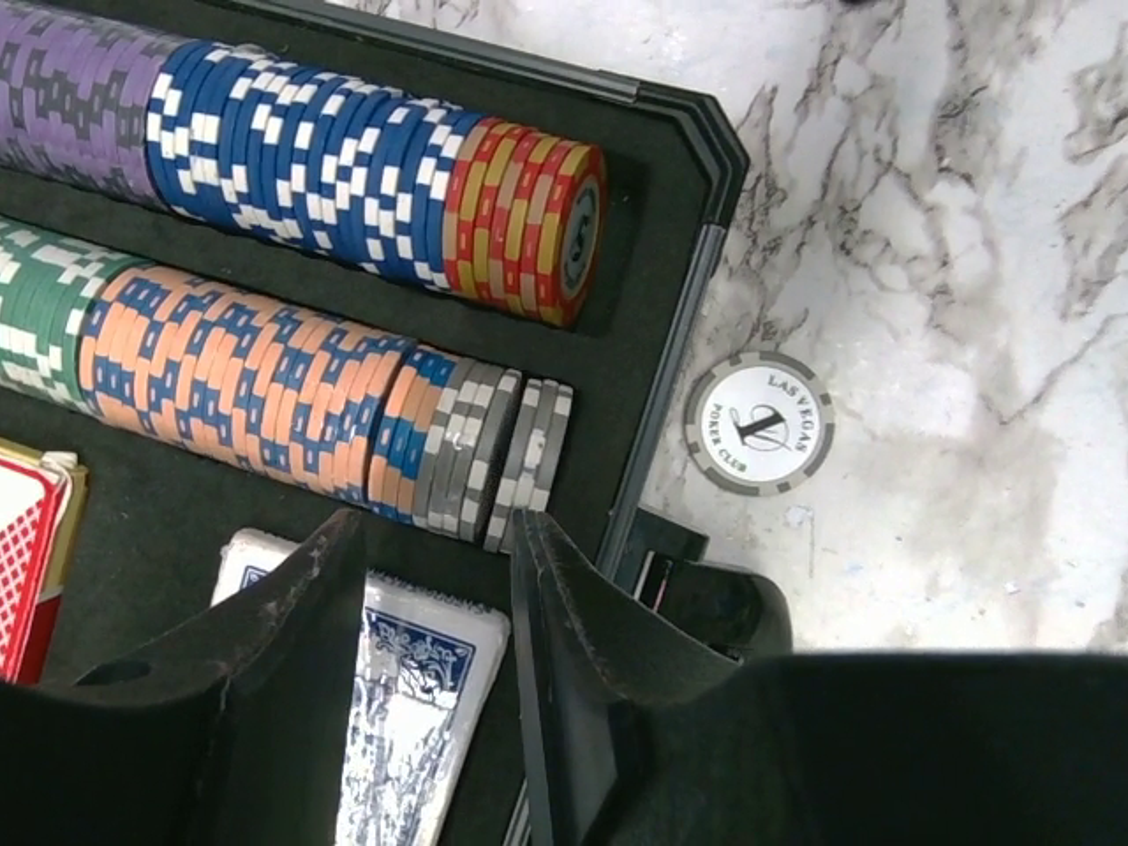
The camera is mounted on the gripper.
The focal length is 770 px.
1. How far does the camera sit from the grey round poker chip at x=760, y=409?
A) 21 cm
B) 45 cm
A
2. the grey round poker chip at x=760, y=409, width
A) 2 cm
B) 4 cm
B
